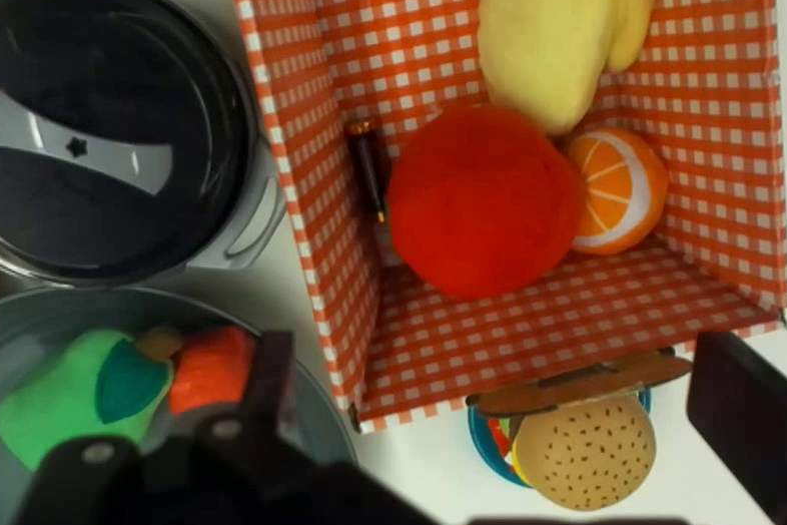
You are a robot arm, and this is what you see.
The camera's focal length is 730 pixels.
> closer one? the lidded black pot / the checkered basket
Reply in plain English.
Depth-wise, of the lidded black pot and the checkered basket, the nearer is the lidded black pot.
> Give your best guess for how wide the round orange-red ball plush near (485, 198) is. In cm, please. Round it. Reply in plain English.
For the round orange-red ball plush near (485, 198), the width is 8 cm.
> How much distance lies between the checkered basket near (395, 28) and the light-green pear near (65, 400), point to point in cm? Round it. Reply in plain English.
The Euclidean distance from the checkered basket to the light-green pear measures 22 cm.
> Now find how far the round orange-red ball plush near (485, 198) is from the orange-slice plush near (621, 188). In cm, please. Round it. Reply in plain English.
The distance separating the orange-slice plush near (621, 188) and the round orange-red ball plush near (485, 198) is roughly 7 cm.
